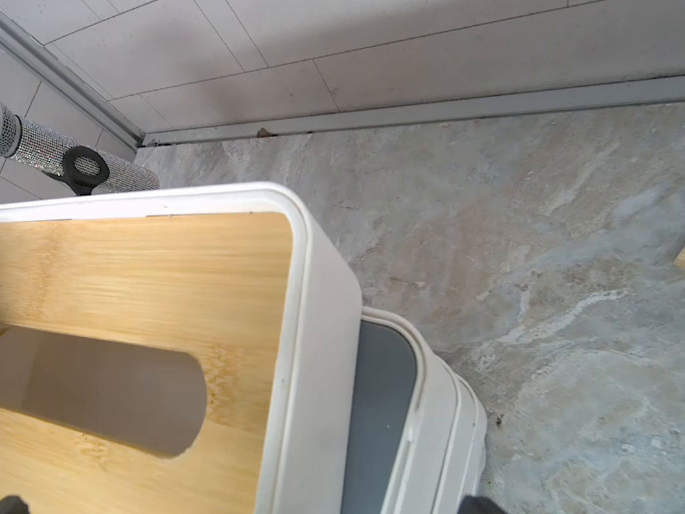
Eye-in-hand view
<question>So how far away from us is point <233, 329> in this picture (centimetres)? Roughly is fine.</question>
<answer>14 cm</answer>
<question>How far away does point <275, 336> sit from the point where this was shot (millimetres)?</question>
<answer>132 mm</answer>
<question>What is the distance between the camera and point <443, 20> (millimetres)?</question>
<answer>415 mm</answer>
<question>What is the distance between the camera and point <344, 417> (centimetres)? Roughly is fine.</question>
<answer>15 cm</answer>
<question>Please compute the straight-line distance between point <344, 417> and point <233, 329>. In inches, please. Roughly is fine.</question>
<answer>2 in</answer>
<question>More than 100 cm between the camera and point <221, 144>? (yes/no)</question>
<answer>No</answer>
